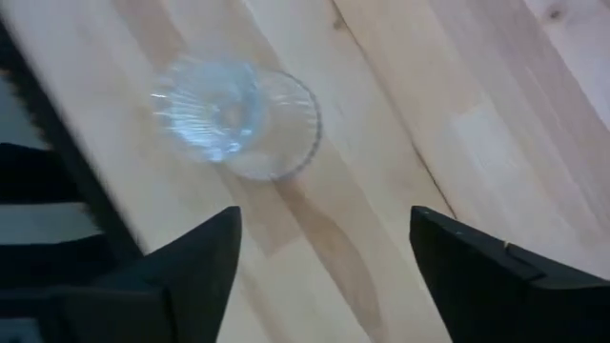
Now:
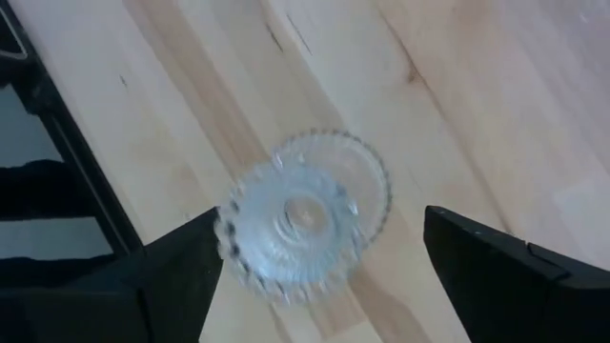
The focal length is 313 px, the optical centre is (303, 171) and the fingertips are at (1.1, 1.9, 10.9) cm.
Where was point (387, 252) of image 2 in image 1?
[321, 178]
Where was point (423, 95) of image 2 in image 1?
[348, 40]
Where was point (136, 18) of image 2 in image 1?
out of view
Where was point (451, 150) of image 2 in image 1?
[369, 84]
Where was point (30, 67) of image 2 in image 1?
out of view
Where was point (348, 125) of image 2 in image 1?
[284, 65]
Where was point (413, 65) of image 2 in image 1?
[338, 12]
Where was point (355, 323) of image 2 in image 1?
[292, 238]
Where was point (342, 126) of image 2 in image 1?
[279, 65]
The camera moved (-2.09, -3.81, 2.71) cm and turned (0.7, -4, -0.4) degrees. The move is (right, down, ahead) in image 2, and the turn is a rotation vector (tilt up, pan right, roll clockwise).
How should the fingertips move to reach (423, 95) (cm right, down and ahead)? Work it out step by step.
Match in image 1: (348, 40)
Lens distortion: small
Corrected for the turn = (348, 40) rotated by (-0.7, 4, 0.4) degrees = (371, 43)
Parallax in x = 371 - 423 = -52 px
Pixels from centre = 371 - 303 = 68 px
Depth = (focal length * move right - pixels from centre * move ahead) / parallax = (313 * (-2.09) - 68 * 2.71) / (-52) = (-654.17 - 184.28) / (-52) = -838.45 / (-52) = 16.1 cm
Right of the camera ≈ 6.3 cm
Down from the camera ≈ -4.0 cm
From the fingertips = (right, down, depth) - fingertips = (6.3, -4.0, 16.1) - (1.1, 1.9, 10.9) = (5.2, -5.9, 5.2) cm
Between the fingers? no
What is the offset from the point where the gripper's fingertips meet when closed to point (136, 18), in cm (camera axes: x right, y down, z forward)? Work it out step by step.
Match in image 1: out of view, so can't triangulate
Depth ≈ 18.3 cm
Right of the camera ≈ -9.9 cm
Down from the camera ≈ -9.1 cm
From the fingertips = (right, down, depth) - fingertips = (-9.9, -9.1, 18.3) - (1.1, 1.9, 10.9) = (-11.0, -11.0, 7.4) cm
Between the fingers? no
